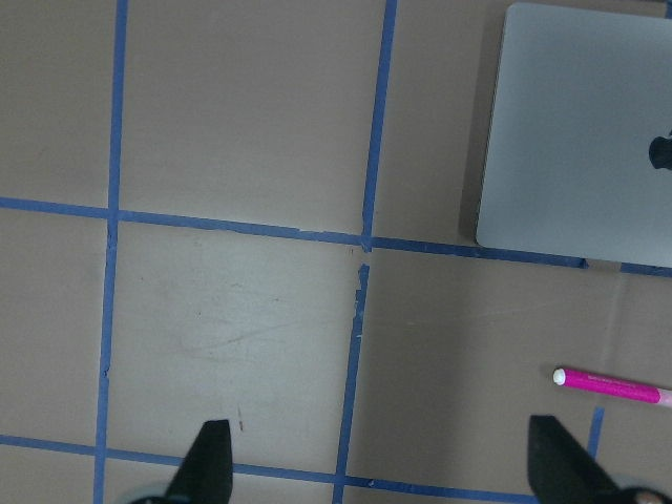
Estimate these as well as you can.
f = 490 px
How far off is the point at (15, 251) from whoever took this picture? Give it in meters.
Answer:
It's roughly 0.467 m from the lens.
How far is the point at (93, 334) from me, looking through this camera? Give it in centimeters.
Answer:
About 47.5 cm.
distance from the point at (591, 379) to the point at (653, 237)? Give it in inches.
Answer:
Looks like 5.6 in.
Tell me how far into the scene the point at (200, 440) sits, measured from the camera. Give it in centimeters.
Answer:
Around 13.2 cm.
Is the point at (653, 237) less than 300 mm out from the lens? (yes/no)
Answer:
no
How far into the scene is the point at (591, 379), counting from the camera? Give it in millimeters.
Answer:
The depth is 458 mm.
